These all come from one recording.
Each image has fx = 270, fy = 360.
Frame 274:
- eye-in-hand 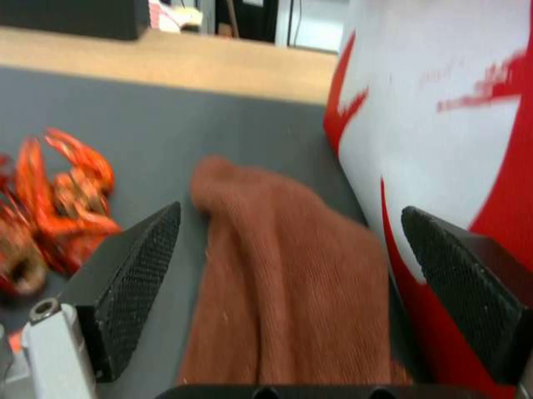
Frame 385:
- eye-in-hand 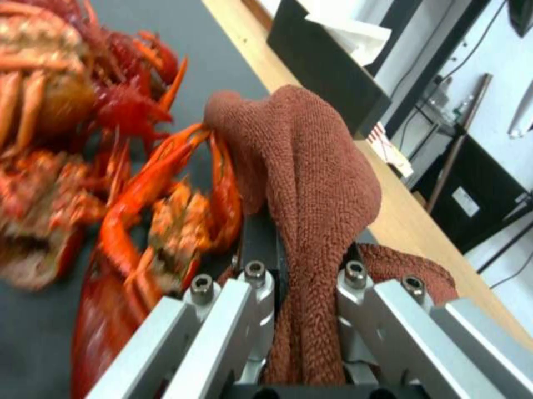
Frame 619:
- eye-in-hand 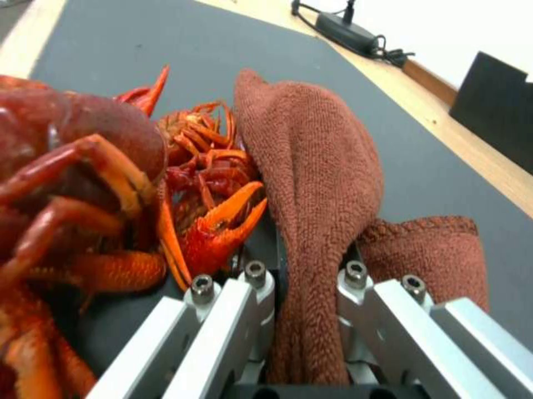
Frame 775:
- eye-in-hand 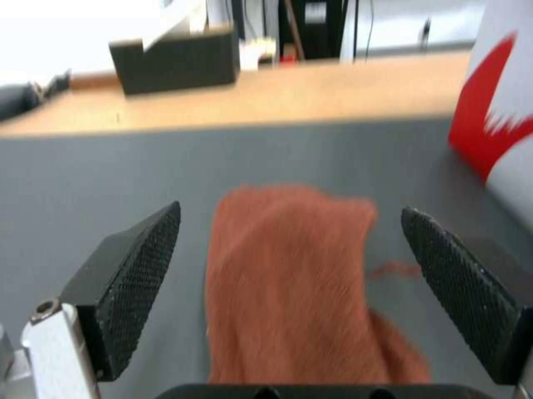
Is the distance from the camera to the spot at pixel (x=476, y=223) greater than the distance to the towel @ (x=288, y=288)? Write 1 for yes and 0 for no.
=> 1
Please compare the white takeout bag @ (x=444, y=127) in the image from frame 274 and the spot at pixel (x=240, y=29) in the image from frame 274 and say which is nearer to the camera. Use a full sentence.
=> The white takeout bag @ (x=444, y=127) in the image from frame 274 is closer to the camera.
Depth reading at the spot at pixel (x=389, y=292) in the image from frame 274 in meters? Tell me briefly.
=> Depth: 0.191 m.
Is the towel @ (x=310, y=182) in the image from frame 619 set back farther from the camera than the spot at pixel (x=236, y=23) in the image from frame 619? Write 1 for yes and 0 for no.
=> 0
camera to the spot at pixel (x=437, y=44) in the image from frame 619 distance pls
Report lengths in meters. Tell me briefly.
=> Its depth is about 0.567 m.
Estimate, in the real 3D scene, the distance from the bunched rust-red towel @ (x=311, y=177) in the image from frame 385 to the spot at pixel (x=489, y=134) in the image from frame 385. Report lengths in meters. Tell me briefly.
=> ~2.530 m
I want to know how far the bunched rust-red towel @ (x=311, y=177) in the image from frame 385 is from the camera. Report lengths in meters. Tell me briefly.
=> Around 0.116 m.
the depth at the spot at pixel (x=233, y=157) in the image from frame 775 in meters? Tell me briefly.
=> Somewhere near 0.342 m.
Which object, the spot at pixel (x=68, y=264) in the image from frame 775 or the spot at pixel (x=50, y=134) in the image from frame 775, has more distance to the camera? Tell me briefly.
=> The spot at pixel (x=50, y=134) in the image from frame 775.
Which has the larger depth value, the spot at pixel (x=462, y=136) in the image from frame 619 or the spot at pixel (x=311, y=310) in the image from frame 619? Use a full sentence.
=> The spot at pixel (x=462, y=136) in the image from frame 619 is farther.
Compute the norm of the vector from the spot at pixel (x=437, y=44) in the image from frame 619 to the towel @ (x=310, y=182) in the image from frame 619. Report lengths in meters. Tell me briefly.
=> My estimate is 0.616 m.
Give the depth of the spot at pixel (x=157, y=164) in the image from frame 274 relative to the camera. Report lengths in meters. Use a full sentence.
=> The camera is 0.262 m from the spot at pixel (x=157, y=164) in the image from frame 274.
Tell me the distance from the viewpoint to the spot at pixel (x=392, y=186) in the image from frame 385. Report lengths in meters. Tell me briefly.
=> It's 0.455 m away.
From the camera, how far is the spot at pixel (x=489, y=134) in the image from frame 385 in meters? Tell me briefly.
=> About 2.007 m.
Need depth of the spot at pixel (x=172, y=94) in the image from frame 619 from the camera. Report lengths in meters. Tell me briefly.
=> 0.207 m, roughly.
